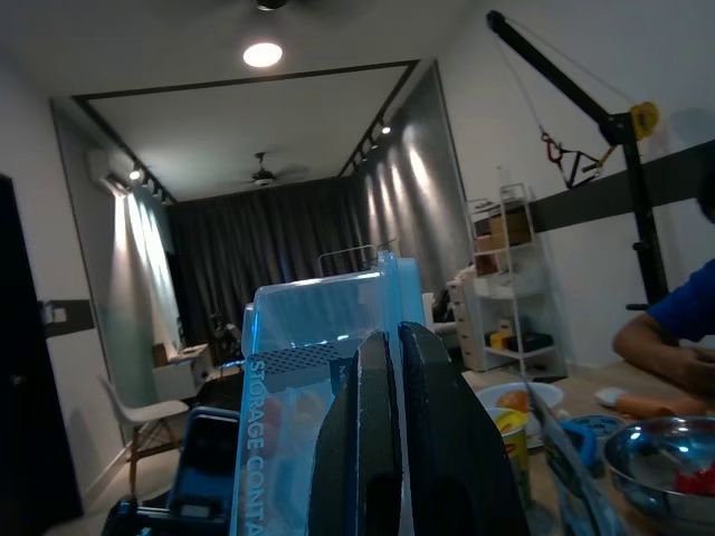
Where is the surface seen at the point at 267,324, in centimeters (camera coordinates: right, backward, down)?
(-2.9, -15.1, 2.1)

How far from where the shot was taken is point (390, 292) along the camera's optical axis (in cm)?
12.2

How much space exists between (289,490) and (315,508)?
6.2cm

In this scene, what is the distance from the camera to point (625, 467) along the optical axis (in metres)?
0.494

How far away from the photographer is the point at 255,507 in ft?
0.392

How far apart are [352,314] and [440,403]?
74mm

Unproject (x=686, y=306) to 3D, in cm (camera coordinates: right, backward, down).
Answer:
(62.8, -82.6, 8.6)

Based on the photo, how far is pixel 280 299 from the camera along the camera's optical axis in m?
0.154

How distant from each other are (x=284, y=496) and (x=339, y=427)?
2.36 inches

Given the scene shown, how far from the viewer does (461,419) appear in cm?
7.4

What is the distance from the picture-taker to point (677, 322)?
2.747ft

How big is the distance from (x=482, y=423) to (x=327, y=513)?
0.029m

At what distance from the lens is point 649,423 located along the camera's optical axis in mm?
532

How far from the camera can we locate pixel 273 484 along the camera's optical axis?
12.3cm

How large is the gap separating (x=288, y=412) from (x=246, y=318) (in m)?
0.038

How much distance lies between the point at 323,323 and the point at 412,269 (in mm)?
36

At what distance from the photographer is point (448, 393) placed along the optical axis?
8.0 centimetres

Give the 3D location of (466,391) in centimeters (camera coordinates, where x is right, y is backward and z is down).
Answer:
(2.1, -8.1, 2.4)
